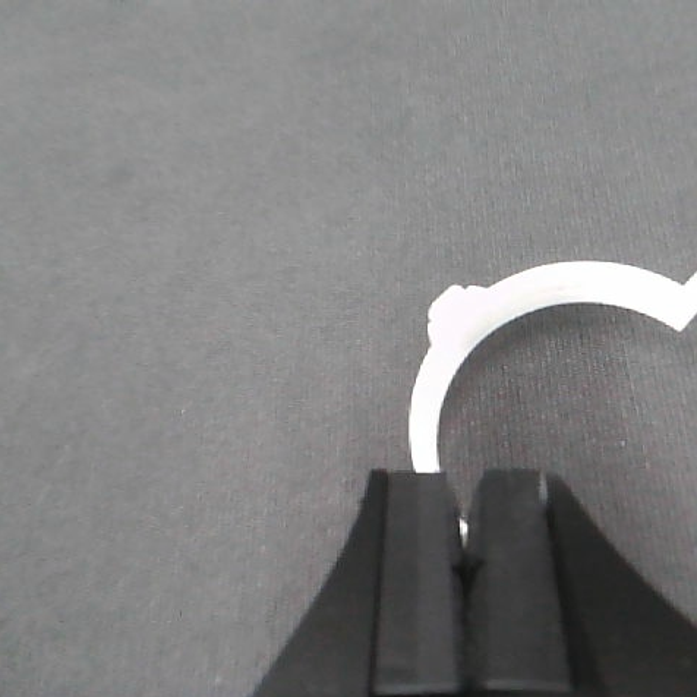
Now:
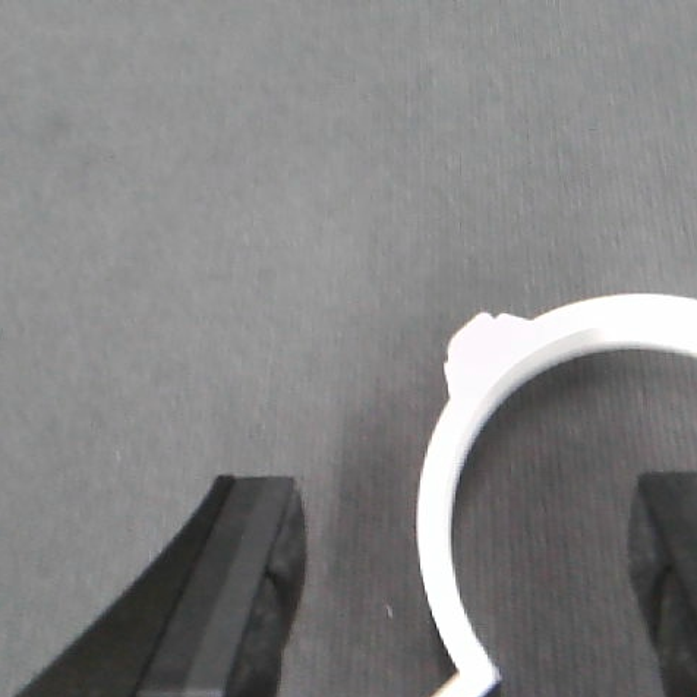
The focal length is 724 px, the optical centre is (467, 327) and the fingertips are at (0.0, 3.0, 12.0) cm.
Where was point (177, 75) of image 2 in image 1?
[213, 130]
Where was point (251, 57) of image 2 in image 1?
[270, 113]
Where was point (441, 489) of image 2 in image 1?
[427, 416]
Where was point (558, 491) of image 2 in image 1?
[518, 412]
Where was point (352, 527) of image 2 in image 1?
[363, 449]
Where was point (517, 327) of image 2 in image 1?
[480, 293]
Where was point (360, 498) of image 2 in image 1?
[369, 428]
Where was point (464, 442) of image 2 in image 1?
[444, 382]
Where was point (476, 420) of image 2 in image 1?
[452, 365]
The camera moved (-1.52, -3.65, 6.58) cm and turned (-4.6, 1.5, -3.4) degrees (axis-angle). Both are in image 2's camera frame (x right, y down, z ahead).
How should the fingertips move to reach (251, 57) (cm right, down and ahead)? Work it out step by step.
Match in image 1: (270, 113)
Lens distortion: small, but the point shifts too little to triangulate reliably
Depth: about 28.5 cm
Right of the camera = (x - centre x) * depth / focal length = (251 - 467) * 28.5 / 724 = -8.5 cm
Down from the camera = (y - centre y) * depth / focal length = (57 - 327) * 28.5 / 724 = -10.6 cm
From the fingertips = (right, down, depth) - fingertips = (-8.5, -10.6, 28.5) - (0.0, 3.0, 12.0) = (-8.5, -13.6, 16.5) cm
Would the fingertips close on that exact spot? no
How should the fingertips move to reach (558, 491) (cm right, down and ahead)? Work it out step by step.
Match in image 1: (518, 412)
Lens distortion: small
With the camera's turn undone = (518, 412) rotated by (4.6, -1.5, 3.4) degrees = (495, 356)
Shift in y = 356 - 491 = -135 px
Pixels from centre = 356 - 327 = 29 px
Depth = (focal length * move down - pixels from centre * move ahead) / shift = (724 * (-3.65) - 29 * 6.58) / (-135) = (-2642.6 - 190.82) / (-135) = -2833.42 / (-135) = 21.0 cm
Right of the camera = (x - centre x) * depth / focal length = (558 - 467) * 21.0 / 724 = 2.6 cm
Down from the camera = (y - centre y) * depth / focal length = (491 - 327) * 21.0 / 724 = 4.8 cm
From the fingertips = (right, down, depth) - fingertips = (2.6, 4.8, 21.0) - (0.0, 3.0, 12.0) = (2.6, 1.8, 9.0) cm
Would the fingertips close on that exact spot? no
